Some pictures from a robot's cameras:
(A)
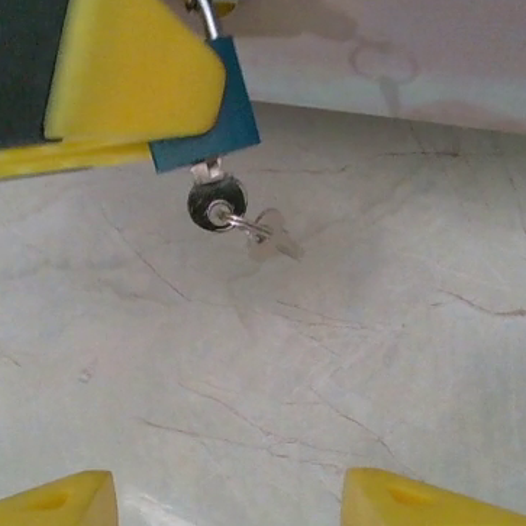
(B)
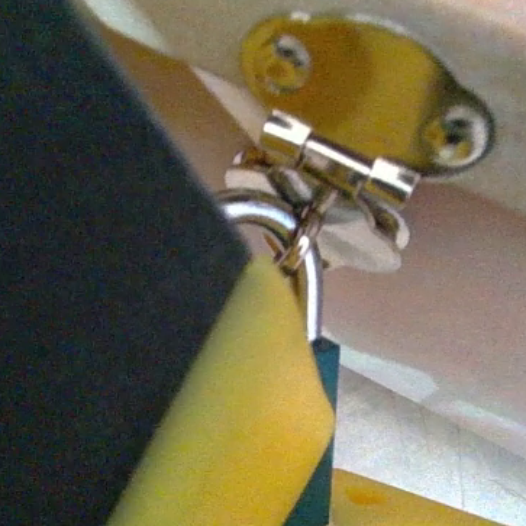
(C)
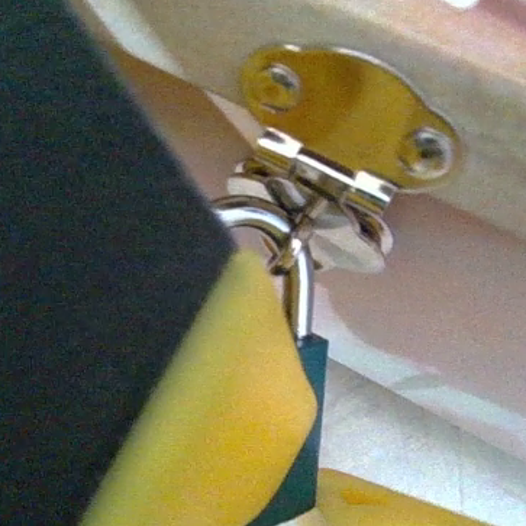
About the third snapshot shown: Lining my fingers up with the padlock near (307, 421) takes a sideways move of 1 cm to the right.
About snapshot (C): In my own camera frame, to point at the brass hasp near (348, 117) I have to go up.
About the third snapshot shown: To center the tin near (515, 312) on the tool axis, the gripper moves 5 cm to the right and 3 cm up.
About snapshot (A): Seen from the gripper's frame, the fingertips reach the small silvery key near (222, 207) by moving 0 cm to the left, 3 cm up and 6 cm forward.
